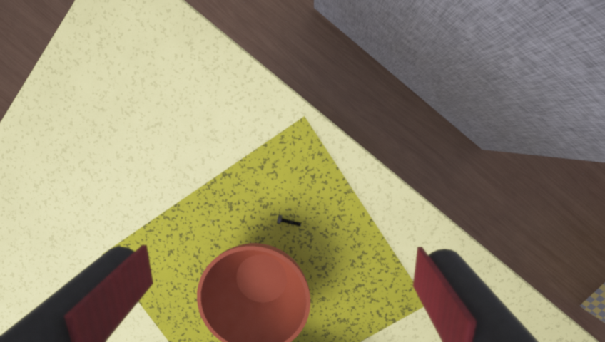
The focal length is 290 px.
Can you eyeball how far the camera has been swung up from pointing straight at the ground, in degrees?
approx. 8°
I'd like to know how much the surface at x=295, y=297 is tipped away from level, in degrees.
approx. 53°
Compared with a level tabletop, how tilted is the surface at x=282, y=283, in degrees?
approx. 1°
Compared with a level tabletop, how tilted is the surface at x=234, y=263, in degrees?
approx. 48°
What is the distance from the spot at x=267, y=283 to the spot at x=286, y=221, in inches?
approx. 3.0 in
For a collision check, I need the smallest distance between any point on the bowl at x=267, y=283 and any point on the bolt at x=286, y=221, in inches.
approx. 1.1 in
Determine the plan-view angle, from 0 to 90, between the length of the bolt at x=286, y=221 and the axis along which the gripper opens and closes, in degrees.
approx. 13°
